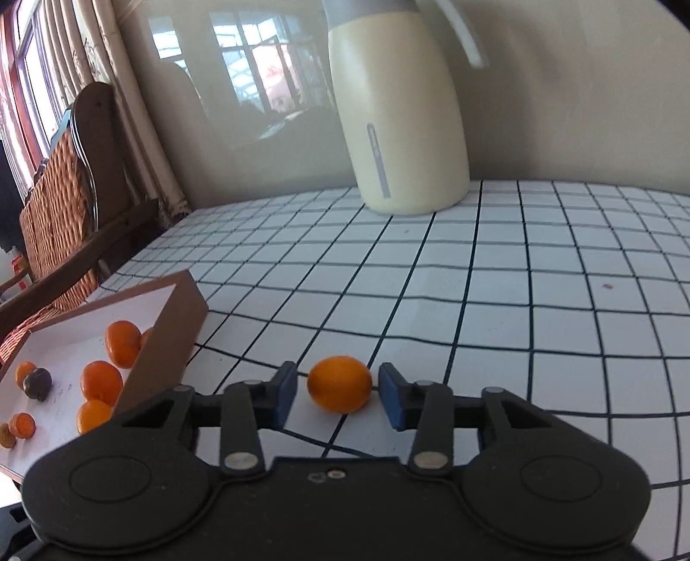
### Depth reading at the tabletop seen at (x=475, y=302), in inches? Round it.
8 inches

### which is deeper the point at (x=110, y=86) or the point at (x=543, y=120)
The point at (x=110, y=86)

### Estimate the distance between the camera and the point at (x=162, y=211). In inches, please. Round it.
25 inches

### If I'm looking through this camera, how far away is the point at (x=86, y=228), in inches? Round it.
21 inches

